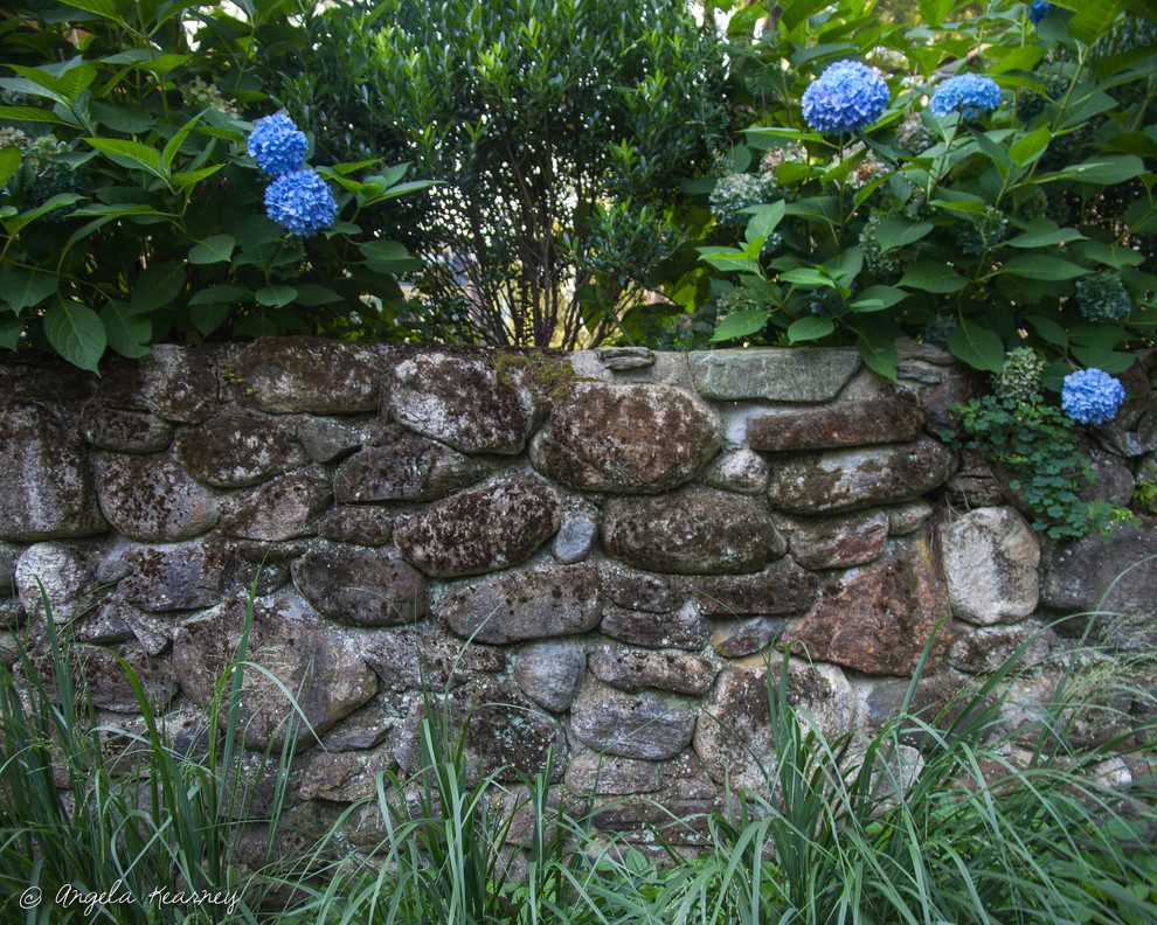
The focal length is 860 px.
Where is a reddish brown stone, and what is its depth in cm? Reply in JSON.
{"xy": [627, 438], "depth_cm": 180.1}
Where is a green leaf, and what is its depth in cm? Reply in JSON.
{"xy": [1041, 268], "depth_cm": 175.8}
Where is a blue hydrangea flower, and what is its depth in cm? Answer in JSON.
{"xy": [845, 98], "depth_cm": 165.5}
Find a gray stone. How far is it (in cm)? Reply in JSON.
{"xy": [283, 670], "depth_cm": 181.7}
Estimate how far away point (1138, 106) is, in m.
1.840
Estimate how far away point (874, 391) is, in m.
1.847
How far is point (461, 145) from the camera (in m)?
1.887
